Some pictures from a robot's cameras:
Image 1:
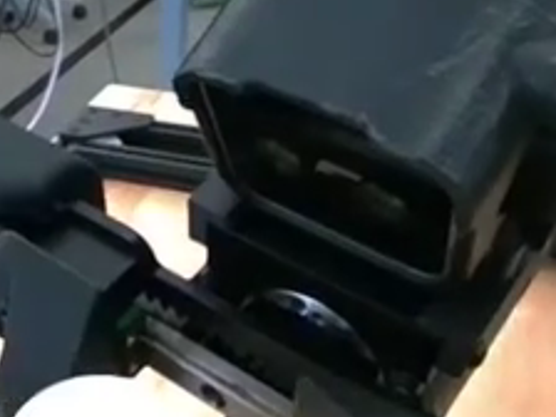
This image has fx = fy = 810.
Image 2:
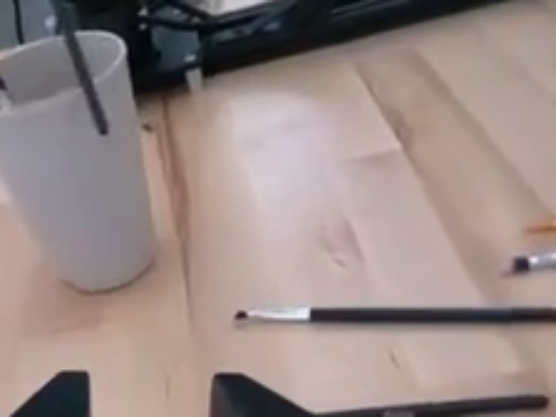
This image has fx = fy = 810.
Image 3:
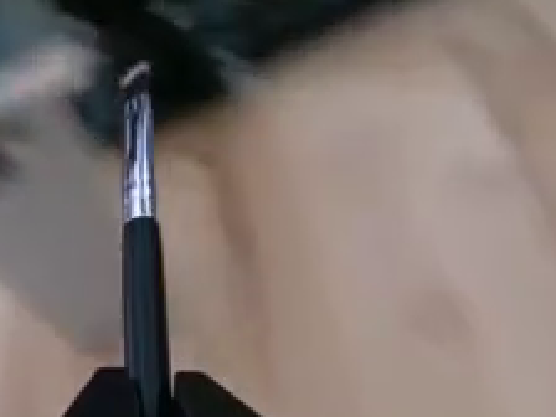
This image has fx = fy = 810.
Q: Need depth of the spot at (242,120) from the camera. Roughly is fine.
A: Approx. 20 in
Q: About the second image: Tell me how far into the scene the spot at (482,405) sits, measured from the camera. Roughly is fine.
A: Approx. 13 in
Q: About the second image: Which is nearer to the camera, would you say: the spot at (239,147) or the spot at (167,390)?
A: The spot at (167,390)
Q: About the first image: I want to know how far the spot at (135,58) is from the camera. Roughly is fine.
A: Approx. 129 in
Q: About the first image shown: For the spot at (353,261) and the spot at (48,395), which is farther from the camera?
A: The spot at (353,261)
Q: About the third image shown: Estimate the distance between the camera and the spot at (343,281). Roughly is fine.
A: Approx. 15 in
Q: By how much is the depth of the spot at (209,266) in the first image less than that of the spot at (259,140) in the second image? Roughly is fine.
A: 15 in
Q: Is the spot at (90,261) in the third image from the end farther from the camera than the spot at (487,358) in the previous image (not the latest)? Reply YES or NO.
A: NO
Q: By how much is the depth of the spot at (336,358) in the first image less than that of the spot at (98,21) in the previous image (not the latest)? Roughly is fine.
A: 18 in
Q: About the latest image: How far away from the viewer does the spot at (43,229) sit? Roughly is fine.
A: Approx. 14 in
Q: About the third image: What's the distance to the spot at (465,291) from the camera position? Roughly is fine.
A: Approx. 14 in
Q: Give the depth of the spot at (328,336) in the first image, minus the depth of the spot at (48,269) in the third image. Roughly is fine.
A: -8 in
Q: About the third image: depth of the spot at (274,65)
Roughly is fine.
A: Approx. 21 in
